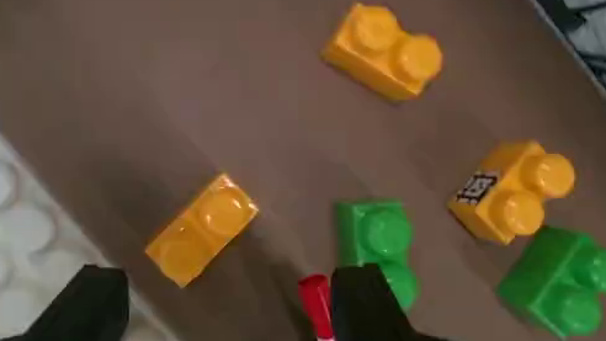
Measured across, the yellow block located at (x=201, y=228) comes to 3.2cm.
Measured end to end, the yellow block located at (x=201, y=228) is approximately 6.0cm.
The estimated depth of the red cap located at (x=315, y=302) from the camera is 25.7cm.
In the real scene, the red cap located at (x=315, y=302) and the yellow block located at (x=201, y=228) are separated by 7.4cm, point to point.
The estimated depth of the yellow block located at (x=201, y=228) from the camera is 26.3cm.
